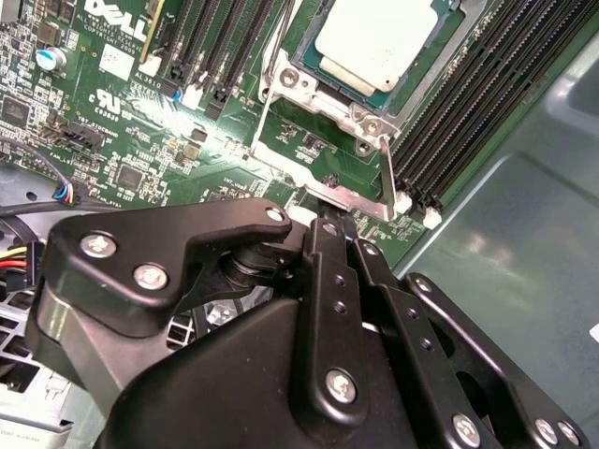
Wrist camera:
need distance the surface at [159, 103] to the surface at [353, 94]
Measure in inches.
3.6 in.
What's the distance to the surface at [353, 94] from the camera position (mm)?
174 mm.
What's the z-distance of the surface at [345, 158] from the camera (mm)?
196 mm.
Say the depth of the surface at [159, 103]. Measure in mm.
177 mm.
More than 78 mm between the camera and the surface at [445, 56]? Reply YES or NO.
YES.
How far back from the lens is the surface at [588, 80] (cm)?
17.0 cm.
